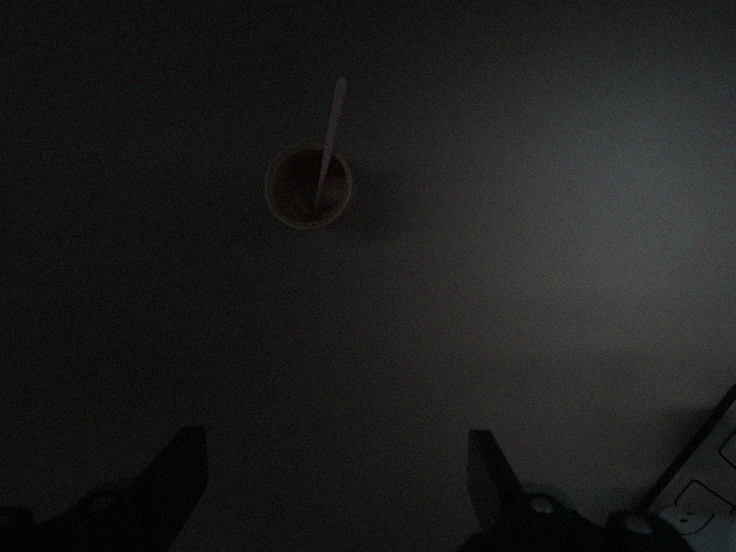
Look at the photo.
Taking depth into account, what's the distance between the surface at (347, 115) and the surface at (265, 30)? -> about 13.3 centimeters
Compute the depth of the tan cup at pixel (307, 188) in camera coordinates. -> about 51.8 centimeters
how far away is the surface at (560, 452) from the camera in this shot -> about 59.1 centimeters
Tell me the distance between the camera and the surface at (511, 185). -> about 53.0 centimeters
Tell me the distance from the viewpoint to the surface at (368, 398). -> about 58.1 centimeters
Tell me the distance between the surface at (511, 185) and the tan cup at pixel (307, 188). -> about 24.1 centimeters
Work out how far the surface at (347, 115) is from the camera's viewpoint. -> about 51.9 centimeters
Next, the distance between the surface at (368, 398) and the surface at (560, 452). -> about 26.8 centimeters
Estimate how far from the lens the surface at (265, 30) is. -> about 50.3 centimeters
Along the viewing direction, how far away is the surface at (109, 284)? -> about 56.0 centimeters
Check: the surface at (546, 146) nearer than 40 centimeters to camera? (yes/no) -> no
